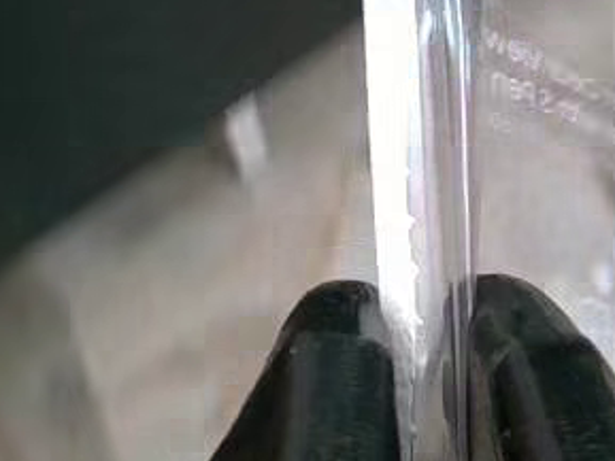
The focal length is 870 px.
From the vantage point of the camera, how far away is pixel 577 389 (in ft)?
0.23

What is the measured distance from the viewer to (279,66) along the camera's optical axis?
2.603ft

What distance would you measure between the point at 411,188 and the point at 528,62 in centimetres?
4.9

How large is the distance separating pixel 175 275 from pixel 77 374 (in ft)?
0.45

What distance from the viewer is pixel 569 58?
13.8 centimetres

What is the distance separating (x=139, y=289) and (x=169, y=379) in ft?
0.35

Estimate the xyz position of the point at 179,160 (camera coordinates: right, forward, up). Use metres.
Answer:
(-0.142, 0.980, 0.079)

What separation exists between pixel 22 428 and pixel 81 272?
0.17 meters

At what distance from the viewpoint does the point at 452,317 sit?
0.09 meters

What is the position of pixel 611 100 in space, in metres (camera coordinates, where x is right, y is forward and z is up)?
(0.051, 0.144, 0.022)

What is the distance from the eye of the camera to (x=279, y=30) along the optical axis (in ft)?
2.56

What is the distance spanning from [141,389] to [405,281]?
30.93 inches

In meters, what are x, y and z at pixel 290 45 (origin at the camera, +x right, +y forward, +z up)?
(-0.015, 0.791, 0.168)

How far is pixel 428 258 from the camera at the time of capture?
93 millimetres

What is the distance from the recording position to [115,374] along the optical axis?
33.60 inches

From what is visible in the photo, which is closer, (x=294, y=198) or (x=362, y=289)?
(x=362, y=289)

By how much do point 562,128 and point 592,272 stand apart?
0.077 ft

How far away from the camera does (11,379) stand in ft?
2.83

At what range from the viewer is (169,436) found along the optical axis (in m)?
0.82

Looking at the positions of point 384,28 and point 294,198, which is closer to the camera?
point 384,28
